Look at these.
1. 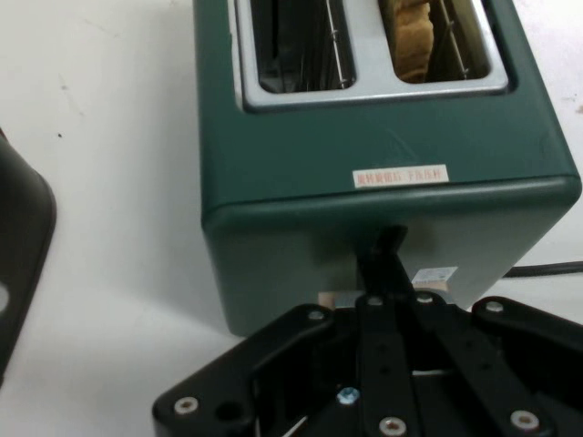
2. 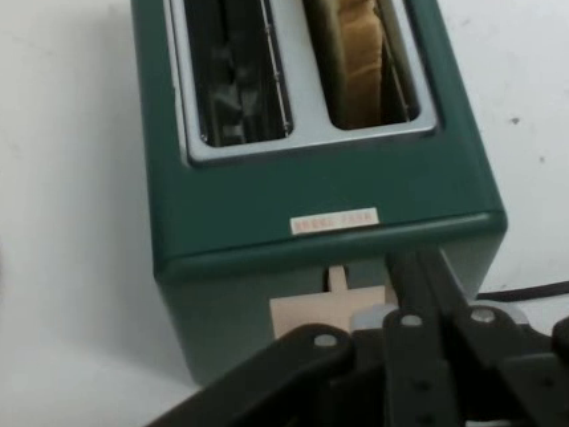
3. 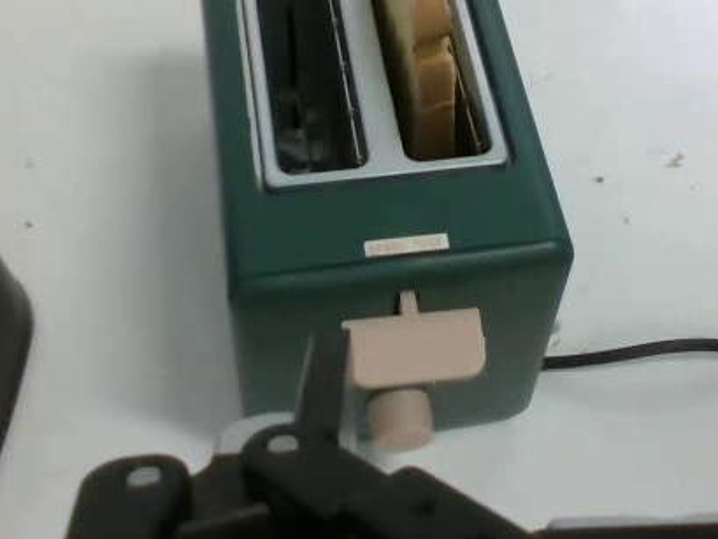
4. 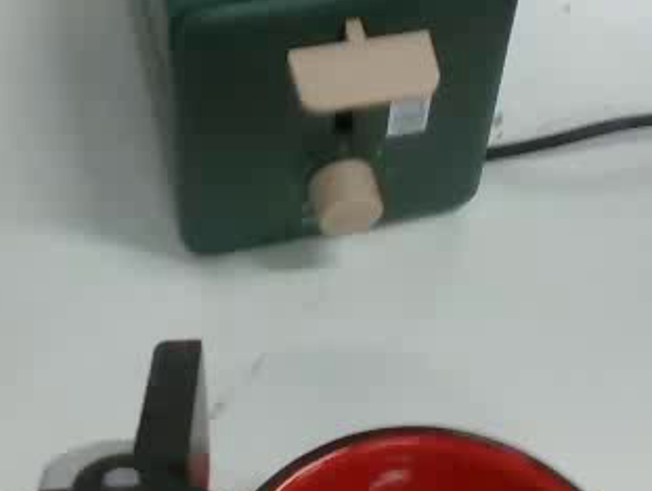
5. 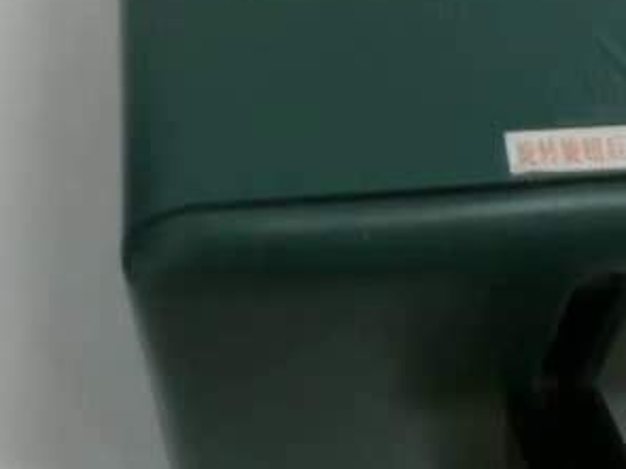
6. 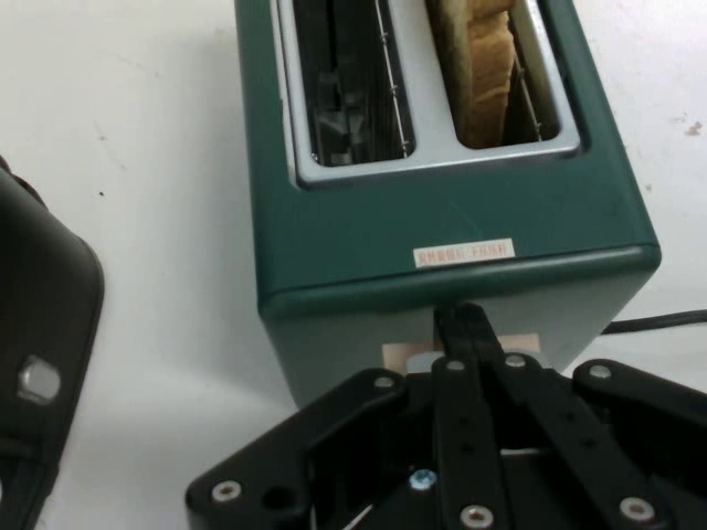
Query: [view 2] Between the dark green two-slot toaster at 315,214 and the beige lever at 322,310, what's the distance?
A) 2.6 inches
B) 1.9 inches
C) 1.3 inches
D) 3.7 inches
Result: C)
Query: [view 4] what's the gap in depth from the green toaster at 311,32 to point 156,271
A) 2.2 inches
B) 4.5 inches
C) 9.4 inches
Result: B)
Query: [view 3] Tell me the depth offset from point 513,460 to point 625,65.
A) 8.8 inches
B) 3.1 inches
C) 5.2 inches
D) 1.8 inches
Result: C)
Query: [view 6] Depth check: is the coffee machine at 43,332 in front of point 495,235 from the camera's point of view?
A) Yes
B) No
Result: B)
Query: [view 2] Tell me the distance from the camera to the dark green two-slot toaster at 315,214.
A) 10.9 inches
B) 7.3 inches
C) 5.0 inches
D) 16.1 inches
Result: A)
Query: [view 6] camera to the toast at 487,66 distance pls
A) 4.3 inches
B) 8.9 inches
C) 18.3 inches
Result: B)
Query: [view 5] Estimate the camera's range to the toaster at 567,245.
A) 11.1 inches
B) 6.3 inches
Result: B)
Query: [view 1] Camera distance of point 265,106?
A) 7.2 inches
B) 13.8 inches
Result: A)
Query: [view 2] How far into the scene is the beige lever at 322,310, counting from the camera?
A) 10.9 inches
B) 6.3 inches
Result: A)
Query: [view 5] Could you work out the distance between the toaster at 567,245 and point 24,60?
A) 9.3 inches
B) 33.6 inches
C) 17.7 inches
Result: A)
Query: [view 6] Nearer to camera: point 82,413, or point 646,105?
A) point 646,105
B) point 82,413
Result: B)
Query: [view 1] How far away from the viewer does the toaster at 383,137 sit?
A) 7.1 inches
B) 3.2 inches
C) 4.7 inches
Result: A)
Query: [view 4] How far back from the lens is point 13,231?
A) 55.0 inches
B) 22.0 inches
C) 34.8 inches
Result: B)
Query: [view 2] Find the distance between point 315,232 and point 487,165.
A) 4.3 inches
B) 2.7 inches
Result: B)
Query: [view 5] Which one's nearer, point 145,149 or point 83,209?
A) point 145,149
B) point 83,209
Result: A)
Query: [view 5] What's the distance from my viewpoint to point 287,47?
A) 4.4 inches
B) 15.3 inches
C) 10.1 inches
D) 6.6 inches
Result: D)
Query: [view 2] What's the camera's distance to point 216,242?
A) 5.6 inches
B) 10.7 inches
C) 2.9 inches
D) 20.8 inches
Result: B)
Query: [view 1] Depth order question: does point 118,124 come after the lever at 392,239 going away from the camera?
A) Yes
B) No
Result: A)
